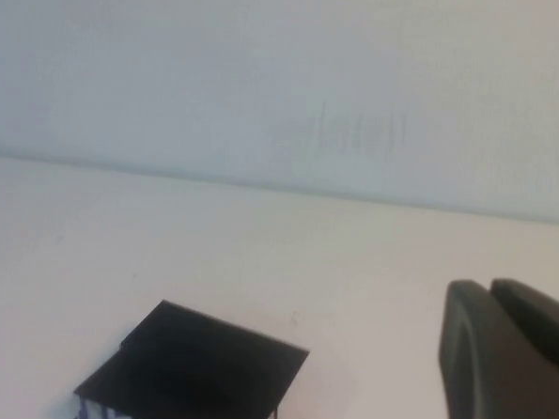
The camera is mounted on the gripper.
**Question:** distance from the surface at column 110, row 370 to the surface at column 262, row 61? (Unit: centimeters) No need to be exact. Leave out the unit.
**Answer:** 48

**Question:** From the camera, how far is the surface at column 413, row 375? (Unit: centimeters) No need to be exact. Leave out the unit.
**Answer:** 56

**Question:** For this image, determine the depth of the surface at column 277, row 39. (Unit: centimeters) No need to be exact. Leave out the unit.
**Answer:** 78

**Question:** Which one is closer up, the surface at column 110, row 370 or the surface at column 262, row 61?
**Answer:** surface at column 110, row 370

